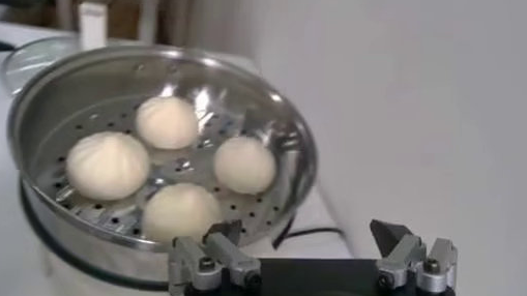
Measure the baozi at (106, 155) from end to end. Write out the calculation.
Actual size ~ 6.8 cm
Opposite edges: (105, 131), (110, 199)
Size in the image = sqrt((110 - 105)**2 + (199 - 131)**2) = 68 px
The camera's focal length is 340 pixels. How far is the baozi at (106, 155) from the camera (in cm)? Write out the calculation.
Depth = focal length * actual size / size in the image = 340 * 6.8 / 68 = 34.0 cm
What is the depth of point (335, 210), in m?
0.643
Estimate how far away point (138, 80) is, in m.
0.455
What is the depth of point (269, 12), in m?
0.895
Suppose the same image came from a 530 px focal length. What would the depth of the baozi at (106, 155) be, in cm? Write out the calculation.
Depth = focal length * actual size / size in the image = 530 * 6.8 / 68 = 53.0 cm
